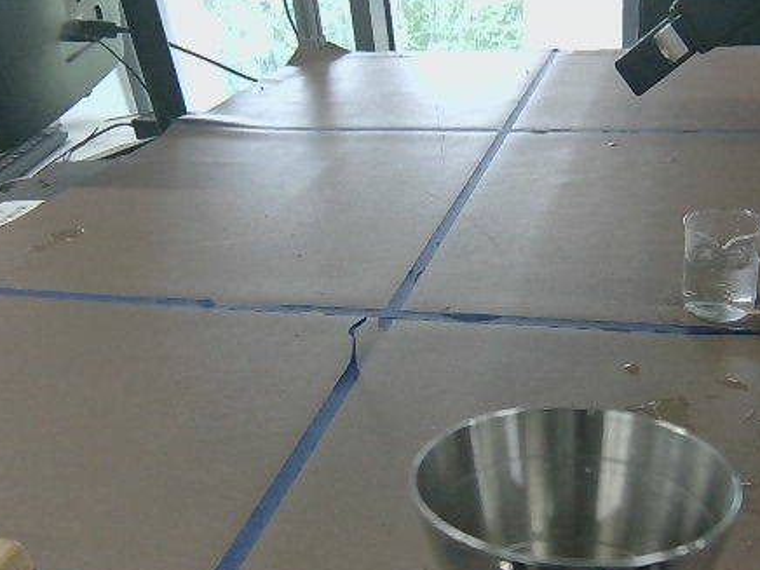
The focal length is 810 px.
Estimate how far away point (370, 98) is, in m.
1.025
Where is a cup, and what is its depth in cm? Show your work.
Pixel: (729, 290)
Edge pixels: (684, 264), (759, 266)
Apparent span = √((759 − 684)² + (266 − 264)²) = 75 px
True span ≈ 4.5 cm
Distance from the camera = focal length × true span / apparent span = 810 × 4.5 / 75 = 48.6 cm
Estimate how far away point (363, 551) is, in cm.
36.2
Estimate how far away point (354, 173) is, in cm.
79.2
